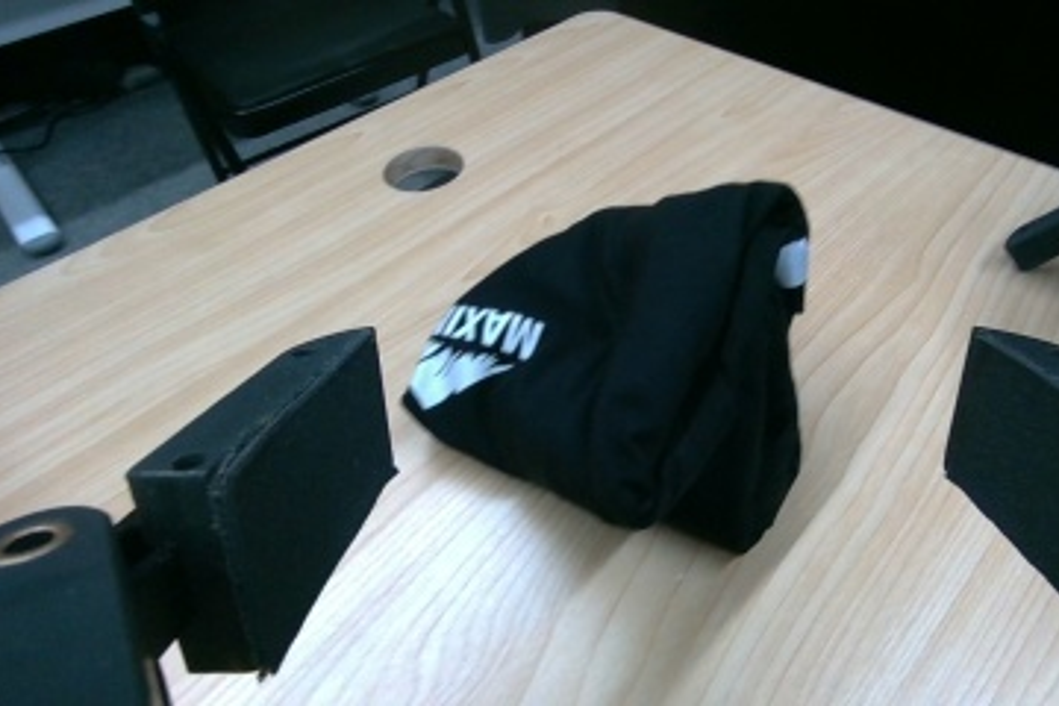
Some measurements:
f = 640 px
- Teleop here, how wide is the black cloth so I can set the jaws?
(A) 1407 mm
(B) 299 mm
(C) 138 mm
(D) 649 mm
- C
